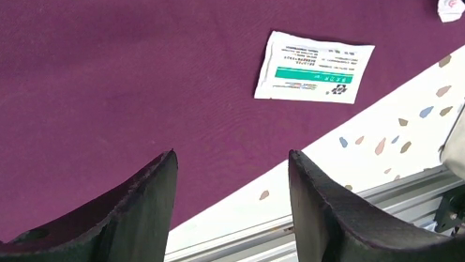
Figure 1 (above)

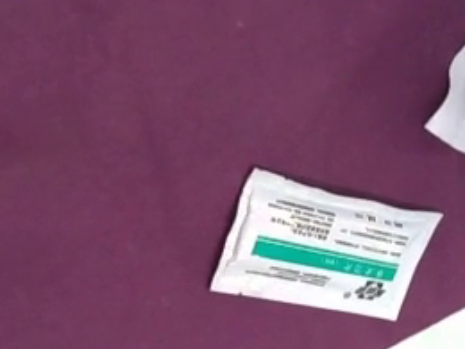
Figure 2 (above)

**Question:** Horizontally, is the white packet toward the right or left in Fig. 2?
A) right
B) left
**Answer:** A)

